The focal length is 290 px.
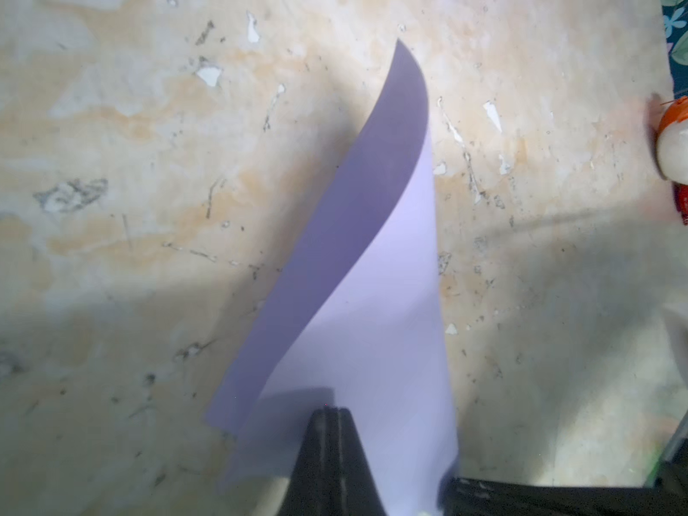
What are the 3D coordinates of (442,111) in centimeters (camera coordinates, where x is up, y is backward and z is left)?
(7.5, -15.9, -5.3)

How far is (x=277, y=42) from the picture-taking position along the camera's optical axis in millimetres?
111

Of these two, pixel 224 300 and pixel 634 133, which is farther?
pixel 634 133

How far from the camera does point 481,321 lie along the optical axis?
0.160 m

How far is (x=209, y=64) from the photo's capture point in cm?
9.7

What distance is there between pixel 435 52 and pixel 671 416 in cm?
41.6

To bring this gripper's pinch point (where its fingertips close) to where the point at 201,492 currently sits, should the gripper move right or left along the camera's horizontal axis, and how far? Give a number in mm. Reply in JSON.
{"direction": "left", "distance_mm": 40}

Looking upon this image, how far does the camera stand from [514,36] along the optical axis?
208mm

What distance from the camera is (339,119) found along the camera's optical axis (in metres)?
0.123

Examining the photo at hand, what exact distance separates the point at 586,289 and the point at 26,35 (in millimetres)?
327

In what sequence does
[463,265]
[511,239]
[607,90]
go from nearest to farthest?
[463,265]
[511,239]
[607,90]

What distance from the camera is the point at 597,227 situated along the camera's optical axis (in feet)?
0.832

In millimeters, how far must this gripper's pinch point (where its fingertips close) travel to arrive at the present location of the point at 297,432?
13

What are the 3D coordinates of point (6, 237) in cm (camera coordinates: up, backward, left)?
(0.5, -6.8, 8.4)

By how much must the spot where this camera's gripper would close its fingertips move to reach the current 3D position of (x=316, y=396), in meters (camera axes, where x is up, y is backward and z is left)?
(0.007, -0.002, 0.006)

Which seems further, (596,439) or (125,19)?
(596,439)

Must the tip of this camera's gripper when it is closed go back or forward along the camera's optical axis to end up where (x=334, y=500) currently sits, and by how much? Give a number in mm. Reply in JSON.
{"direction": "back", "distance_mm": 34}

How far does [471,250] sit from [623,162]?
0.268 meters

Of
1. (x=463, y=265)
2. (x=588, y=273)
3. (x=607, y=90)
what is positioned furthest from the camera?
(x=607, y=90)

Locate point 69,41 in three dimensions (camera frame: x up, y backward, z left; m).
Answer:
(0.057, -0.078, 0.077)

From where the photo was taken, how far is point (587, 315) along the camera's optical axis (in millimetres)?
229

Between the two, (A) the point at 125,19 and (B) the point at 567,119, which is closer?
(A) the point at 125,19

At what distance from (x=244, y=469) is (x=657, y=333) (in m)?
0.415

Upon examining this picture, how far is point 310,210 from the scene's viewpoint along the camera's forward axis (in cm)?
11.2

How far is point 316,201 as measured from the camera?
11.3 cm

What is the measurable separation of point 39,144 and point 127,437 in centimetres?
7.7

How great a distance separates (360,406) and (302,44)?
0.441ft
